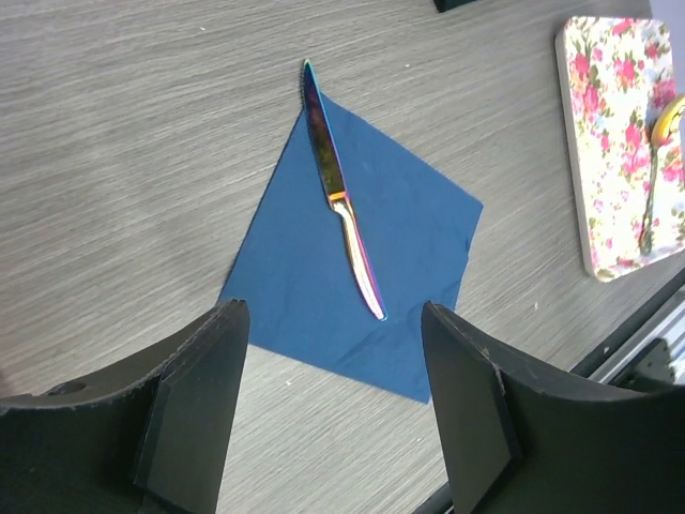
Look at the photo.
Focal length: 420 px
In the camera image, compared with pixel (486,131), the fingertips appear lower.
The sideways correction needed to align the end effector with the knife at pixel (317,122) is 1.5 centimetres left.
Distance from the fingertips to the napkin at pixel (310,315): 18.4 centimetres.
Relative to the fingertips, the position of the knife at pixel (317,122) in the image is higher.
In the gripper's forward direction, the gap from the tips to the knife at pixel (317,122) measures 21.1 centimetres.
